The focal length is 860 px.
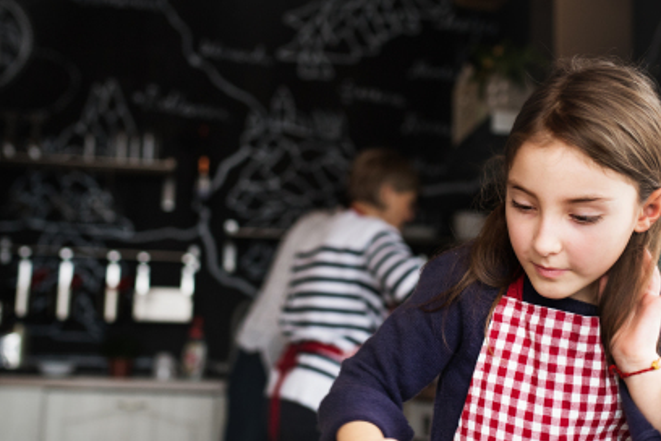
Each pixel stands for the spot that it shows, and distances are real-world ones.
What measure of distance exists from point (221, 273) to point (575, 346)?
9.77 ft

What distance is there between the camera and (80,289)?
12.0ft

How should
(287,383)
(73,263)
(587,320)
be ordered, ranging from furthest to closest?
(73,263)
(287,383)
(587,320)

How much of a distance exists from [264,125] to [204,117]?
0.26 meters

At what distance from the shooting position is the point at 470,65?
312 centimetres

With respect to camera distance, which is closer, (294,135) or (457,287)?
(457,287)

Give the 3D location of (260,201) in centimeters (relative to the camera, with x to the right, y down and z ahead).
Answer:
(-31, -8, 380)

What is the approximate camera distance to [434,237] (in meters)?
3.70

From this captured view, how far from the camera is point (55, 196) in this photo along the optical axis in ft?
12.1

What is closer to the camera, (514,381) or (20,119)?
(514,381)

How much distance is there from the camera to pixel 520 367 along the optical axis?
87cm

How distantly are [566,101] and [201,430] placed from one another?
2.54 meters

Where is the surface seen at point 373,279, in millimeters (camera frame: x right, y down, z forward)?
(94, 129, 1872)

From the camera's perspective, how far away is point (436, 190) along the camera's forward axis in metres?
3.93

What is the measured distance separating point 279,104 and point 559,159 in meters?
3.21

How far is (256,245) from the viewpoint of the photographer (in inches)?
149

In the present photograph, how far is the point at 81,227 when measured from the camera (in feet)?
12.1

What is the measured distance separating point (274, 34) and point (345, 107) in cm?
47

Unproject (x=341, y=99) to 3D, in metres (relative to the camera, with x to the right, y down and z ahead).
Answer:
(0.05, -0.55, 3.94)

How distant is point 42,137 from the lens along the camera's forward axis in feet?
12.2

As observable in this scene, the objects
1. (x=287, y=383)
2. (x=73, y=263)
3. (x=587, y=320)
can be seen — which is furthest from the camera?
(x=73, y=263)

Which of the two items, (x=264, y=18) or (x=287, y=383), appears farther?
(x=264, y=18)

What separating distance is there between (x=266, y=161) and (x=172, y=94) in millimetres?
505
